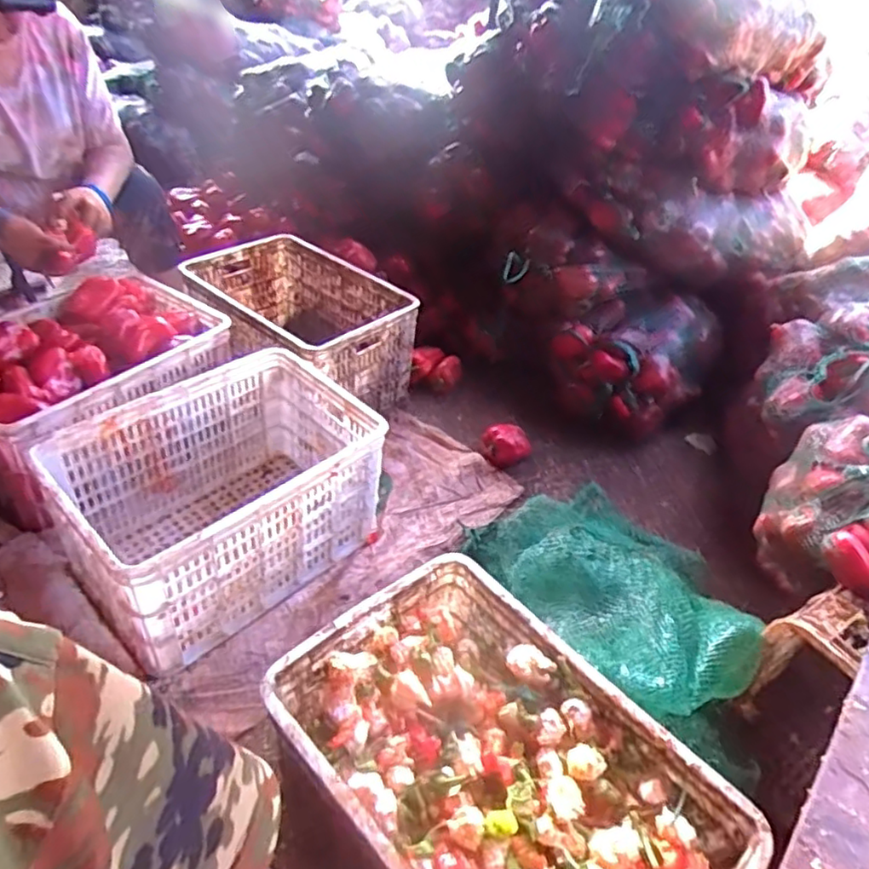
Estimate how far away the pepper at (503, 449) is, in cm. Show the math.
Edge pixels: (481, 446), (531, 446)
Actual size ~ 12.0 cm
Apparent size = 531 - 481 = 50 px
Focal length ~ 630 px
Depth = focal length * actual size / apparent size = 630 * 12.0 / 50 = 151.2 cm
